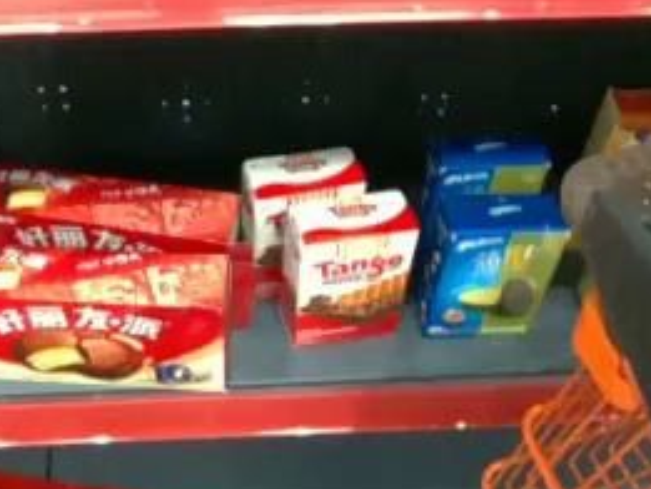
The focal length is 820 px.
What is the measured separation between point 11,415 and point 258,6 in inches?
17.63

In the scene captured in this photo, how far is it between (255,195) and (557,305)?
0.962 feet

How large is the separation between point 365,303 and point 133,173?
265 mm

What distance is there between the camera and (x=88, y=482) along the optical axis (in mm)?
1019

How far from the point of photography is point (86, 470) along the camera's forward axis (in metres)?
1.027

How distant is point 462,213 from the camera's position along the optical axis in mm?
672

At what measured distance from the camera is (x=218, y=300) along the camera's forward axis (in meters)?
0.622

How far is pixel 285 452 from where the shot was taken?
1.067 metres

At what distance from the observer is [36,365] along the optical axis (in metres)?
0.666

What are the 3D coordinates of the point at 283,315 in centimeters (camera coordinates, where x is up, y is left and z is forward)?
(-6.4, 4.1, 73.6)

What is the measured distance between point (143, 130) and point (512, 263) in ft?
1.135

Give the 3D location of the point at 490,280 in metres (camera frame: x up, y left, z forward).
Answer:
(-0.030, -0.130, 0.694)

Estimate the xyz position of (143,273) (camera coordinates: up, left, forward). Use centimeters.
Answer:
(-2.3, 14.3, 62.6)

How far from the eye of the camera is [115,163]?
2.545ft

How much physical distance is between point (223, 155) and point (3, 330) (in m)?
0.268

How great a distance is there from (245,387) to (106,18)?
1.243ft

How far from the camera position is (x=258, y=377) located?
69.3cm

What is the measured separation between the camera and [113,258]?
2.075 feet
